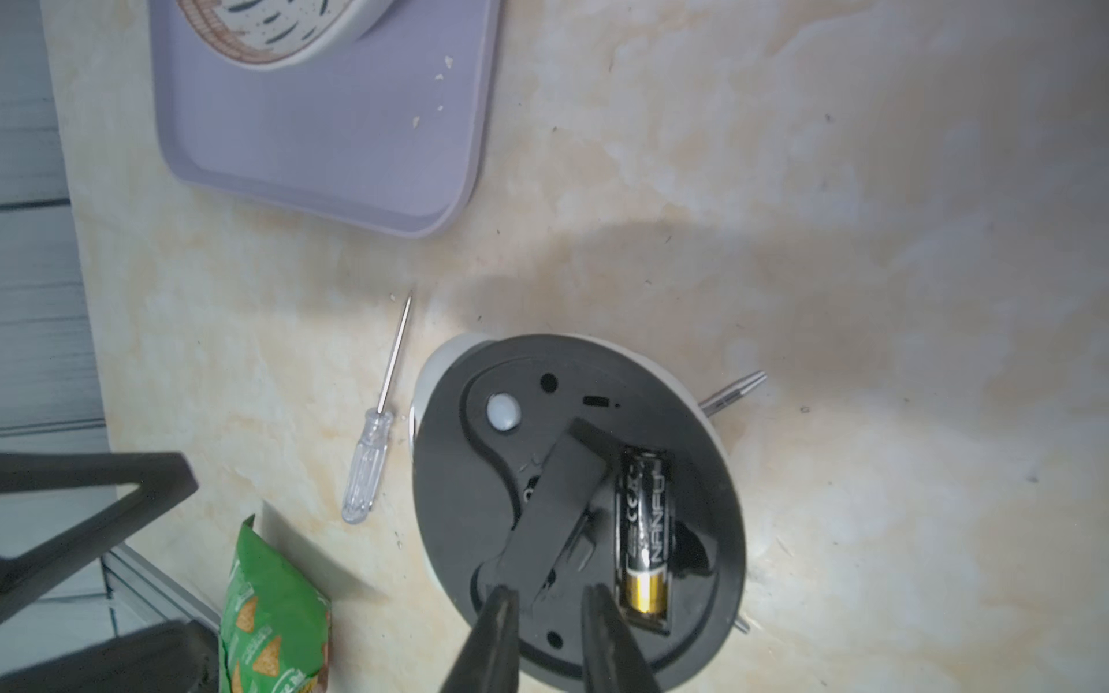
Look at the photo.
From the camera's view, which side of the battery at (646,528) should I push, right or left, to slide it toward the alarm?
Right
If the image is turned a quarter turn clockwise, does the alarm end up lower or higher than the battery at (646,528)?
Higher
